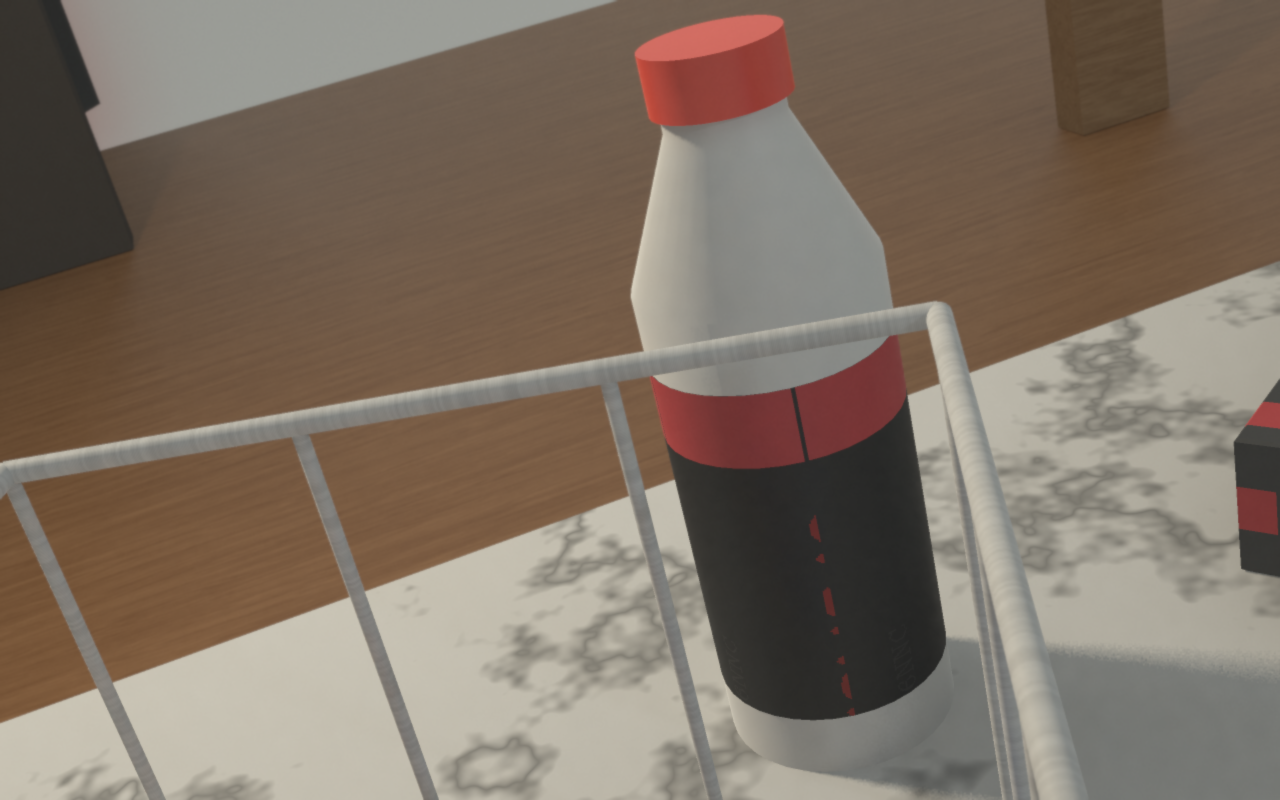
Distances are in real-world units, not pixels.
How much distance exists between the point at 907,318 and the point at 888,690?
0.11m

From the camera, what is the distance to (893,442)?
31.6 cm

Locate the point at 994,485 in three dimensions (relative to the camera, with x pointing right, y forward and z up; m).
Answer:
(0.047, 0.199, -0.011)

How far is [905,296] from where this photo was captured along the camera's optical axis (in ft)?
7.25

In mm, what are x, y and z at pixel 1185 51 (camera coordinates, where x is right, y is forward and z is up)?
(1091, 2987, 697)

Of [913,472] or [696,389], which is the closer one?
[696,389]

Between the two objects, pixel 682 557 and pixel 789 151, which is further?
pixel 682 557

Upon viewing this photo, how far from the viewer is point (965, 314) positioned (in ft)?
6.91

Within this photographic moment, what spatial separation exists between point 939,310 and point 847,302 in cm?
4.6

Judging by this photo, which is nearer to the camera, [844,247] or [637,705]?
[844,247]

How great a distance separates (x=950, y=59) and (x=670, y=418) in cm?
317.2

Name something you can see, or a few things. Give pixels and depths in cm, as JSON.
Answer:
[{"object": "bottle", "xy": [787, 427], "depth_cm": 30.3}]

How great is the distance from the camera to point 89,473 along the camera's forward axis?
2.29 m

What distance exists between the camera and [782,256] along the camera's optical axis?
11.51 inches

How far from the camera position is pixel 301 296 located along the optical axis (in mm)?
2837

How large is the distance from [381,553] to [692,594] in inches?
58.40

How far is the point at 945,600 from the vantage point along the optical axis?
1.283 feet

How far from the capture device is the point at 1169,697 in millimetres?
339
